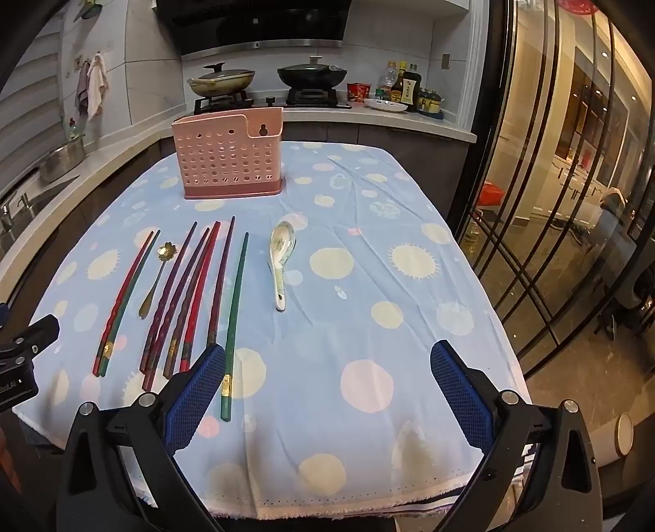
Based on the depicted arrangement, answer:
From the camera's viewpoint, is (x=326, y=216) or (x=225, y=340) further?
(x=326, y=216)

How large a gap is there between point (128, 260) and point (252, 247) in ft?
0.625

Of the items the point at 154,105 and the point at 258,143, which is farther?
the point at 154,105

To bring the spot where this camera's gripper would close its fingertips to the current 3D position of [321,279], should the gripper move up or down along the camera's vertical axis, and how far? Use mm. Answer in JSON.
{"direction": "up", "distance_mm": 32}

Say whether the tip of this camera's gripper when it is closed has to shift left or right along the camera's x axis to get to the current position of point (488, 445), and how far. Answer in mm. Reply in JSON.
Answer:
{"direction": "right", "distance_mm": 50}

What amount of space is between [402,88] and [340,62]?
0.388 m

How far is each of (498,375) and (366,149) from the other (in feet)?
2.002

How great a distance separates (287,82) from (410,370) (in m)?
1.194

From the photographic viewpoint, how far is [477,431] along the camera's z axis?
0.208ft

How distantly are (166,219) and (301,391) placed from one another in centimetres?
34.6

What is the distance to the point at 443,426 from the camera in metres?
0.168

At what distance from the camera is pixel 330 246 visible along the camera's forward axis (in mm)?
319

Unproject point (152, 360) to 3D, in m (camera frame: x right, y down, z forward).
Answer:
(-0.166, 0.080, 0.186)

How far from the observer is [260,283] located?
0.876 ft

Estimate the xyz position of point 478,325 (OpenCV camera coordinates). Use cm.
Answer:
(16.8, 5.6, 24.5)

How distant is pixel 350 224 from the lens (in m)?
0.357

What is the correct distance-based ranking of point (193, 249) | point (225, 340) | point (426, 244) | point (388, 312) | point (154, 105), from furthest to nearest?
point (154, 105) > point (426, 244) > point (193, 249) > point (388, 312) > point (225, 340)

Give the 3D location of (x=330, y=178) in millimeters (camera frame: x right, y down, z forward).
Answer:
(4, -186, 466)

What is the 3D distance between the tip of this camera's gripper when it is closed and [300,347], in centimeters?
9.6

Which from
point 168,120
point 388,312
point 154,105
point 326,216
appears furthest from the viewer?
point 168,120

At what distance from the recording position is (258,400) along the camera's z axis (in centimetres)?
17.9

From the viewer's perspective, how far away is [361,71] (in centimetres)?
107.8

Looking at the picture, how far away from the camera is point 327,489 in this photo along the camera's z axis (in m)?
0.132

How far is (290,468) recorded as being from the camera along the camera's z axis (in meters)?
0.142

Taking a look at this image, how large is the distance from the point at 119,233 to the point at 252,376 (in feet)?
1.164

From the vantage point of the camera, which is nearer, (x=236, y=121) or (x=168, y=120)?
(x=236, y=121)

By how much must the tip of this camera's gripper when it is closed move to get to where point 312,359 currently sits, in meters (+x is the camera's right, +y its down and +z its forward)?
(-0.016, 0.036, 0.081)
